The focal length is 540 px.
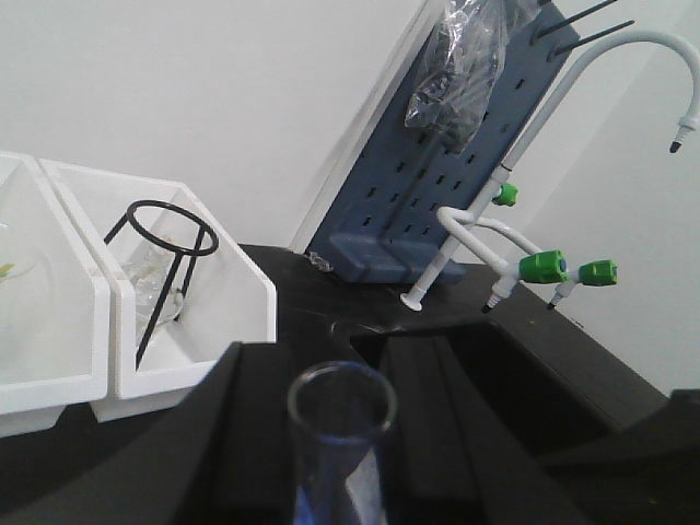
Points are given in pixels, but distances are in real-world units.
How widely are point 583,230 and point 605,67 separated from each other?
1.255 feet

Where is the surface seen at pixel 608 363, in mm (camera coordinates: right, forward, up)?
(627, 1208, -275)

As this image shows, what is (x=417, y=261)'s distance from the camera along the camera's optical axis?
0.995 metres

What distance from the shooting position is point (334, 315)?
0.763 m

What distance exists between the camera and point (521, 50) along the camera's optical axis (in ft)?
2.928

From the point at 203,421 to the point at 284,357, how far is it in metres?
0.032

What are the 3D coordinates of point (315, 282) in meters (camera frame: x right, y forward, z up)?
(-0.020, 0.823, -0.064)

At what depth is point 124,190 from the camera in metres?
0.543

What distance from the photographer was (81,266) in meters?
0.376

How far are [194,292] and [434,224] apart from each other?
0.647 metres

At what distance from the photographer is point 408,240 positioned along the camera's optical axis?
104.7 centimetres

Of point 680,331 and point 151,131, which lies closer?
point 151,131

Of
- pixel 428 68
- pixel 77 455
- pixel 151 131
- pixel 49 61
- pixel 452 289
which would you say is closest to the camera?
pixel 77 455

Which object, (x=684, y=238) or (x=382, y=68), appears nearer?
(x=382, y=68)

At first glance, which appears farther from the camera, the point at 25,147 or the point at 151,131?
the point at 151,131

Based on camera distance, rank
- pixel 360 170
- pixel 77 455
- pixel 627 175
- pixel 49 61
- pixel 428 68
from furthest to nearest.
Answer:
pixel 627 175 > pixel 360 170 > pixel 428 68 > pixel 49 61 > pixel 77 455

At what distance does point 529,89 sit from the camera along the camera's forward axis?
982 millimetres

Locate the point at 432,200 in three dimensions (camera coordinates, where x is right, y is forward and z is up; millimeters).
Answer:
(196, 1015, 75)

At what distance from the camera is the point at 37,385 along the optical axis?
13.26 inches

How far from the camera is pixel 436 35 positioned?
0.734 m

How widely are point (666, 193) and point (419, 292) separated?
690 millimetres

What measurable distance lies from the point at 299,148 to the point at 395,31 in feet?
0.678

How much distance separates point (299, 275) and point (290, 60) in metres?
0.315
